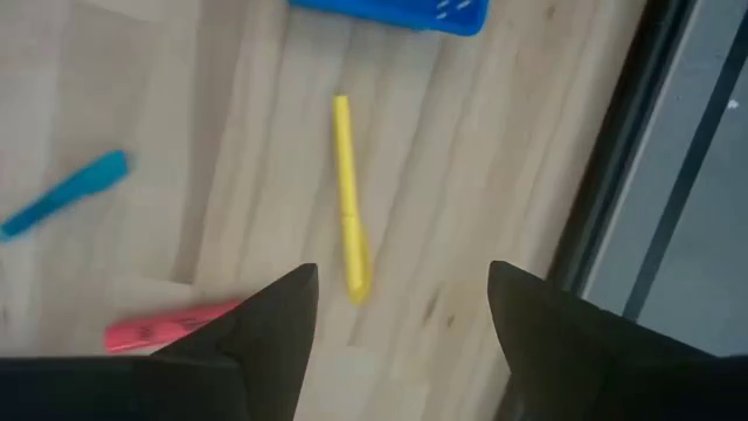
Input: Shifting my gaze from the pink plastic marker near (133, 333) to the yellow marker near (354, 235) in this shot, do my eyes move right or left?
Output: right
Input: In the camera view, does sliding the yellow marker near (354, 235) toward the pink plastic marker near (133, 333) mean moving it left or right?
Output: left
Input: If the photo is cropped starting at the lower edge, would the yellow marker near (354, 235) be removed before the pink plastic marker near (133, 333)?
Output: no
